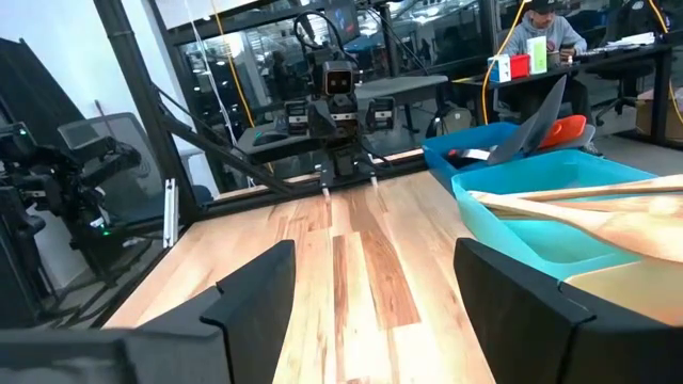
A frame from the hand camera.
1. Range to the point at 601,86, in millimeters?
3338 mm.
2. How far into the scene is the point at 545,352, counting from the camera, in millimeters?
66 mm.
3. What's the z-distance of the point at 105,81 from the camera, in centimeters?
285.2 cm.
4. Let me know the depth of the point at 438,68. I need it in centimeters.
334.8 cm.
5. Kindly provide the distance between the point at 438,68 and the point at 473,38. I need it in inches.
16.2 in.
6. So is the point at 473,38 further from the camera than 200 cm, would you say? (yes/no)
Yes.
